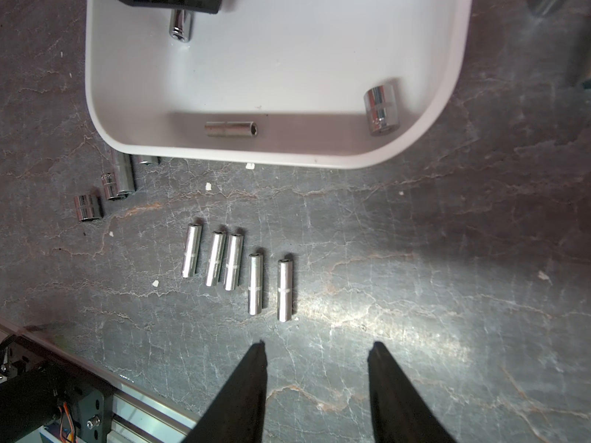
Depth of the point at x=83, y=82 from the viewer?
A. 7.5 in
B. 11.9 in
B.
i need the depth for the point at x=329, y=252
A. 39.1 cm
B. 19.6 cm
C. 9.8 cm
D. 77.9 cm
B.
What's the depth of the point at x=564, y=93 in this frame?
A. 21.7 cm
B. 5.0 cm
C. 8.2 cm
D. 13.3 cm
D.
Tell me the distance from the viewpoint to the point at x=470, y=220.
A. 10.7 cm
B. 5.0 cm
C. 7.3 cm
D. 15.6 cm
D.
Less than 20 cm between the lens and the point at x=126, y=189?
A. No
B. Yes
A.
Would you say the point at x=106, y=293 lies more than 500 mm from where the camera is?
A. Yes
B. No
B.
